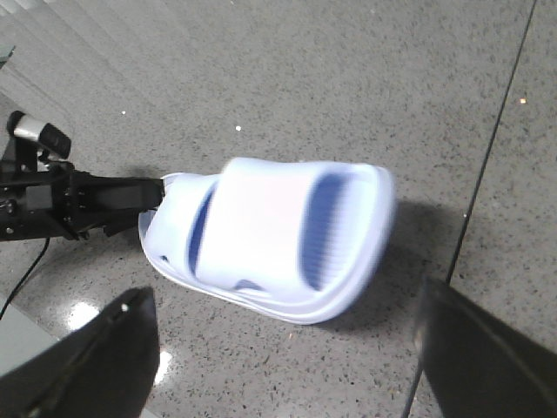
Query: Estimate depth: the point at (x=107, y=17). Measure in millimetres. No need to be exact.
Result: 841 millimetres.
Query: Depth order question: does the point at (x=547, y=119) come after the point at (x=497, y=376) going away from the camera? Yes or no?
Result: Yes.
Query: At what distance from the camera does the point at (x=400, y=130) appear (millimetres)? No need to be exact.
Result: 361 millimetres.
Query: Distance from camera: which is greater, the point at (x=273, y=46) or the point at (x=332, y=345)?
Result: The point at (x=273, y=46).
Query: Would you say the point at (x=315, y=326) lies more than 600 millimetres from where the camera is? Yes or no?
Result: No.
